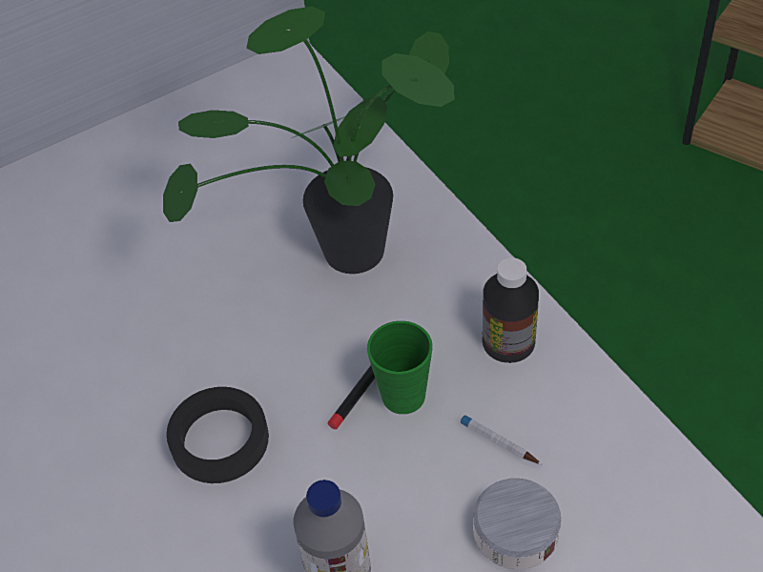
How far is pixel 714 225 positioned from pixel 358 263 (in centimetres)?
113.5

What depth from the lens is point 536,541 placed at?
43.25 inches

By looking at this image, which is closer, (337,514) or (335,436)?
(337,514)

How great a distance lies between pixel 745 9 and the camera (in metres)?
2.208

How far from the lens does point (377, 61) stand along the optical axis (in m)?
2.616

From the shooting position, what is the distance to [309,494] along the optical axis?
1014mm

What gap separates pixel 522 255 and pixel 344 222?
3.256 ft

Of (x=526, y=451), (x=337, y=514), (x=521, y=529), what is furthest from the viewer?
(x=526, y=451)

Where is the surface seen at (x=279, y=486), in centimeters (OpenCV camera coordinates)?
(-10.5, 20.7, 119.2)

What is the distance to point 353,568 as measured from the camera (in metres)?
1.070

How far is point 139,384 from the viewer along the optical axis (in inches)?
50.50

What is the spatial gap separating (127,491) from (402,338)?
327 millimetres

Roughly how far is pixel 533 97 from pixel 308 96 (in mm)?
1049

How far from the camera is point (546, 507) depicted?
3.674 feet

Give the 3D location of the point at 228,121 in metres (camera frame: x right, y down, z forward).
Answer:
(-0.159, -0.171, 1.197)

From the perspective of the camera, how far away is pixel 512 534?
43.48 inches
